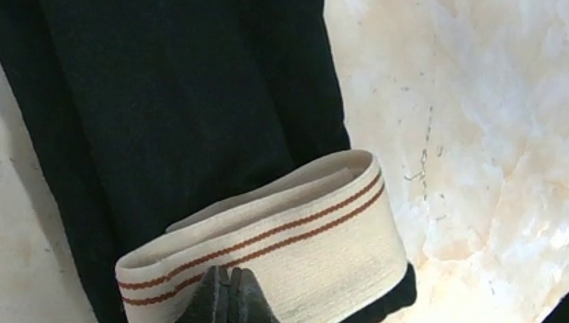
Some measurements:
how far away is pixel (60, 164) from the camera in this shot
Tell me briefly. 0.138 metres, roughly.
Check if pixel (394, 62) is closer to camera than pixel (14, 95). No.
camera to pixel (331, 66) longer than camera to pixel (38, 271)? Yes.
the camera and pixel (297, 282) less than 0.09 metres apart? No.
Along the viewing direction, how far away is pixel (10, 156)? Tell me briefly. Estimated at 0.135 metres.
